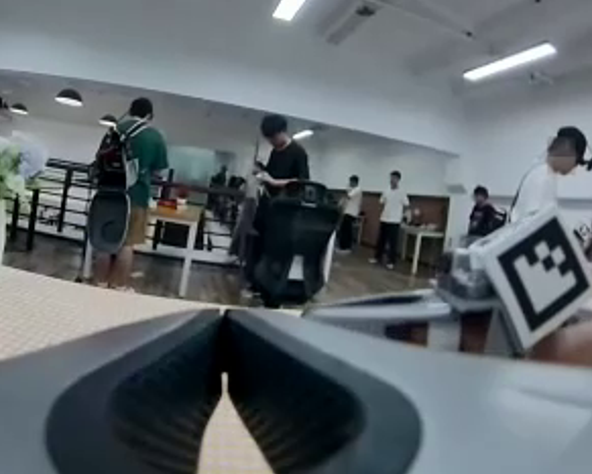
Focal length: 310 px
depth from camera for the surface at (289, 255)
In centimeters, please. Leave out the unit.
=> 203.0
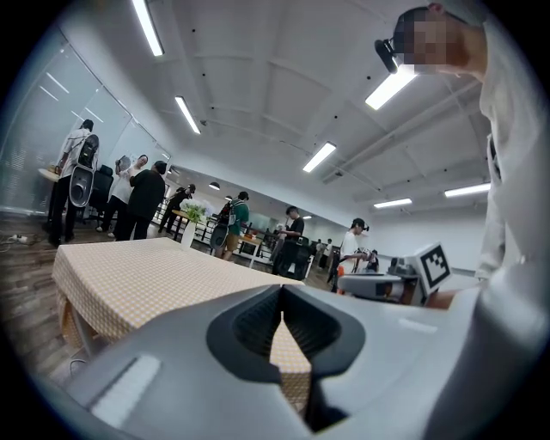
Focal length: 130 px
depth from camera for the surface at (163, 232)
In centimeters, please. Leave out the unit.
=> 293.3
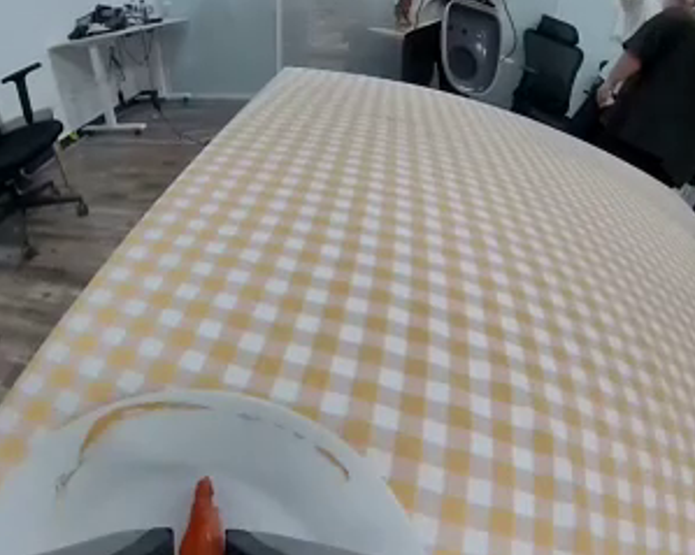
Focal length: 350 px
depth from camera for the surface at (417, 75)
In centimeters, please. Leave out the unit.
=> 227.8
